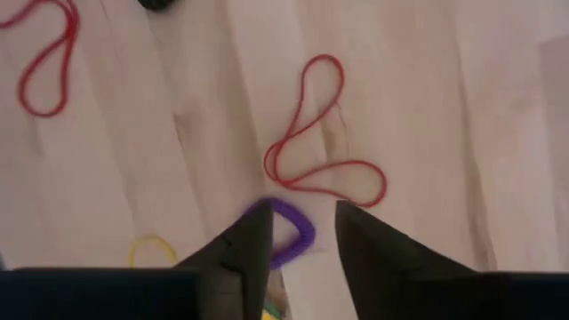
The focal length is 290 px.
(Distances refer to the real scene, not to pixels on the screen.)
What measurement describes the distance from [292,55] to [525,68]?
14.3 cm

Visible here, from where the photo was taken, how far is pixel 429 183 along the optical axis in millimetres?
186

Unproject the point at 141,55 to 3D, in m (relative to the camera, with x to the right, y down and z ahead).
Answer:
(-0.089, -0.067, 0.181)

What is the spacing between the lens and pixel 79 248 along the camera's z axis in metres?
0.200

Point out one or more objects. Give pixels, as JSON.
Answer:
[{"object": "purple band", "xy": [289, 233]}, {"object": "red band", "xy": [309, 124]}]

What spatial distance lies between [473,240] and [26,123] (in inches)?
12.08

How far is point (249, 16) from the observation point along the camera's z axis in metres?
0.176

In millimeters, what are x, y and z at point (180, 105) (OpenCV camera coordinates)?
(-65, -36, 185)

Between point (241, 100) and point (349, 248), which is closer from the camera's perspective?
point (349, 248)

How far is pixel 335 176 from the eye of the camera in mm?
187

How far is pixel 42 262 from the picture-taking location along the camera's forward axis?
20.3cm

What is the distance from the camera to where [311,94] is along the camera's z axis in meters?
0.181

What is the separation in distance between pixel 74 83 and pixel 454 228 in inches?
10.49

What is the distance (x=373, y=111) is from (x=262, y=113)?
0.230 ft

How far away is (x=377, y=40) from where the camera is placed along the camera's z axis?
0.575 ft

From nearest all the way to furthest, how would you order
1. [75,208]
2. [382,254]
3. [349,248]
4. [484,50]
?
[382,254], [349,248], [484,50], [75,208]

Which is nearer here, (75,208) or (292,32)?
(292,32)

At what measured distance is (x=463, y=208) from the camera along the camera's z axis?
187 mm
